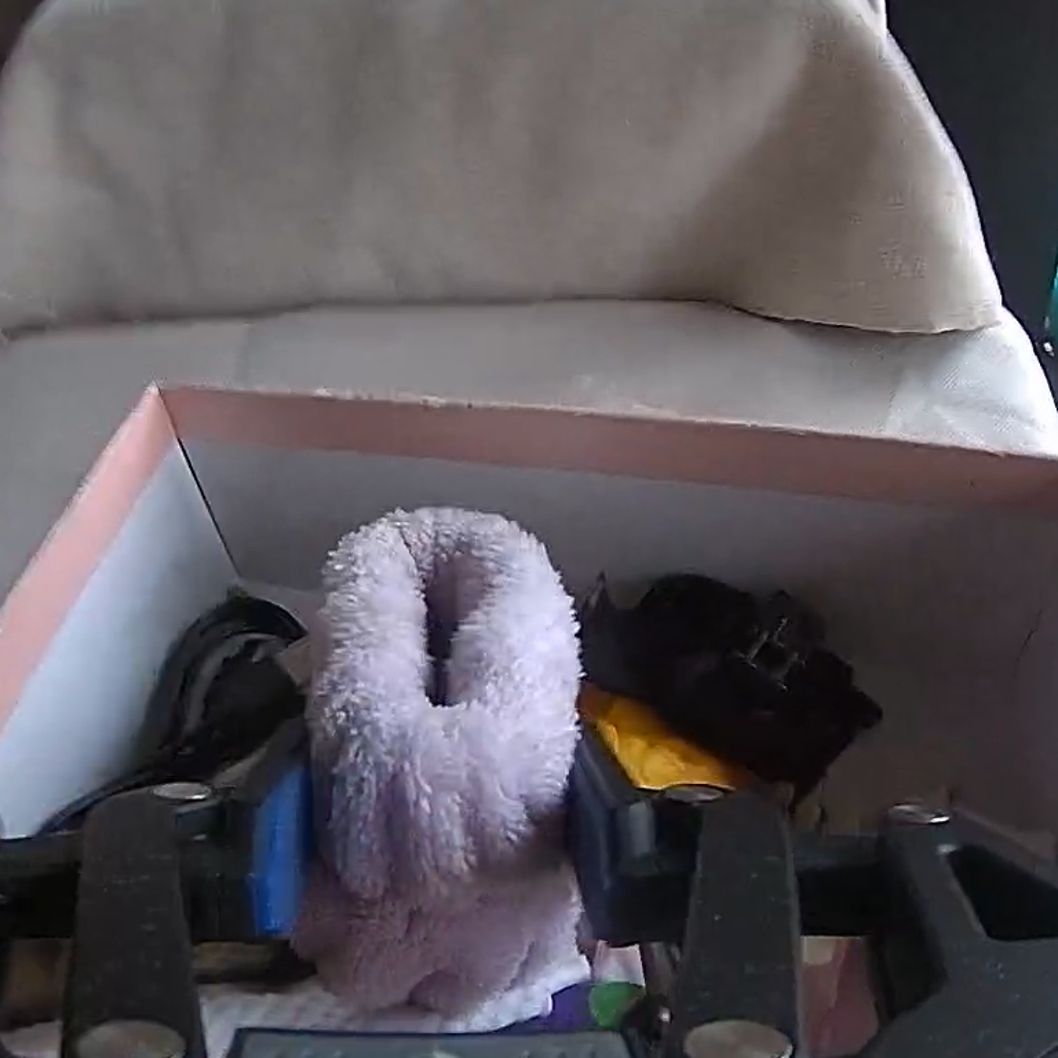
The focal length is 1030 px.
Prompt: in this photo, which way does the pink box at (967, 576) have to slide to end up at the fluffy lilac sock: right or left?
Response: Left.

Prompt: With the pink box at (967, 576) as the fixed target, is the fluffy lilac sock moved down or up in the image?
Response: Up.

Prompt: does moving the fluffy lilac sock to the pink box at (967, 576) mean bringing it closer to the camera or farther from the camera?
Response: Farther.

Prompt: I'm curious, is the fluffy lilac sock narrower than 0.5in? True or false?
Response: False.

